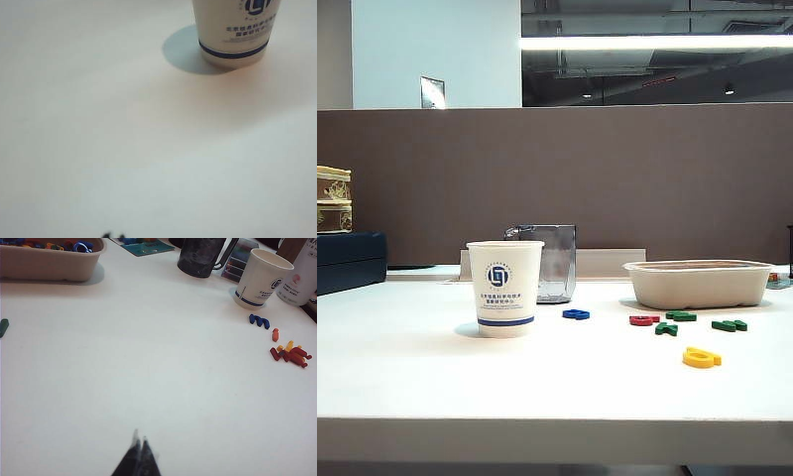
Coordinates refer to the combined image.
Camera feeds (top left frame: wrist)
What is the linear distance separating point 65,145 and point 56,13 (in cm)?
19.4

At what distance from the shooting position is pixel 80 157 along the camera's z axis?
0.716 feet

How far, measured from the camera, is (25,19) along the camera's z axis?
1.170 ft

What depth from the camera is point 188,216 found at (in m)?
0.182

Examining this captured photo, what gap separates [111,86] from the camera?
0.264 m

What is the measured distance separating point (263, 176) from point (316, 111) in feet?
0.214

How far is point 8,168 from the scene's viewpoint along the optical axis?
21.9 centimetres

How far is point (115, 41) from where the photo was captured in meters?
0.308

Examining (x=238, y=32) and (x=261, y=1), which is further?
(x=238, y=32)

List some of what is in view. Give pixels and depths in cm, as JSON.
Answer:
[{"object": "paper cup", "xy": [236, 4], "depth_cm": 22.0}]

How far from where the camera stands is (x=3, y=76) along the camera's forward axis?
11.43 inches

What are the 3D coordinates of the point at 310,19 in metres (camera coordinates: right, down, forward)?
(0.134, -0.088, 0.294)

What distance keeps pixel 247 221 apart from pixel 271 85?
109mm

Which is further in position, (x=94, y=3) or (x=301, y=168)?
(x=94, y=3)

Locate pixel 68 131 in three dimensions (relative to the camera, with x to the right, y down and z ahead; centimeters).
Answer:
(-6.6, 0.9, 23.5)

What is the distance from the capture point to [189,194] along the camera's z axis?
0.191m

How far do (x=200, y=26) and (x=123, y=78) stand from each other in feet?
0.244
